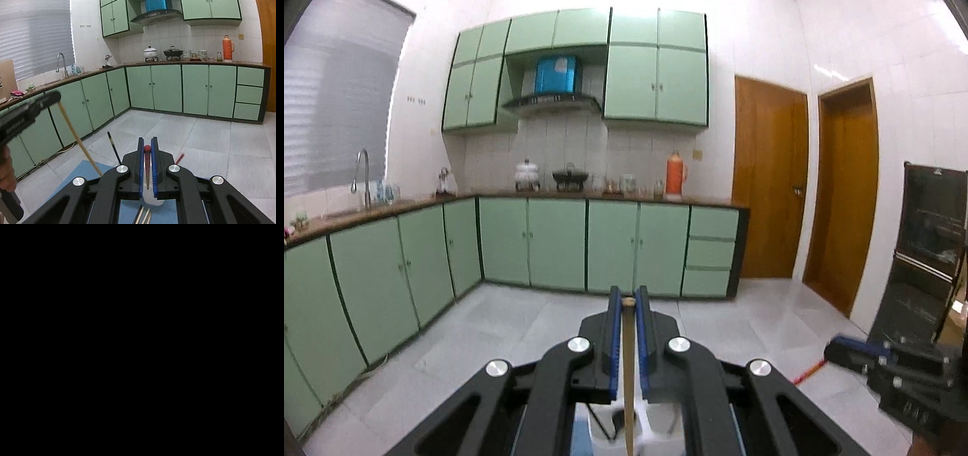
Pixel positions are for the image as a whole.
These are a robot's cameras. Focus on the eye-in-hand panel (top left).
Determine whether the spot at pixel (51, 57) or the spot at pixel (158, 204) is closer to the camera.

Going with the spot at pixel (158, 204).

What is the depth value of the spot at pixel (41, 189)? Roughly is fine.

Looks like 937 millimetres.

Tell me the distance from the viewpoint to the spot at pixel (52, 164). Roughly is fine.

1277 millimetres from the camera.

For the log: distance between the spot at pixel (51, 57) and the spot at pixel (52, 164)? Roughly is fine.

It comes to 1426 millimetres.

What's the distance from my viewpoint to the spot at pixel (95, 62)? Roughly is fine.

Somewhere near 2330 millimetres.

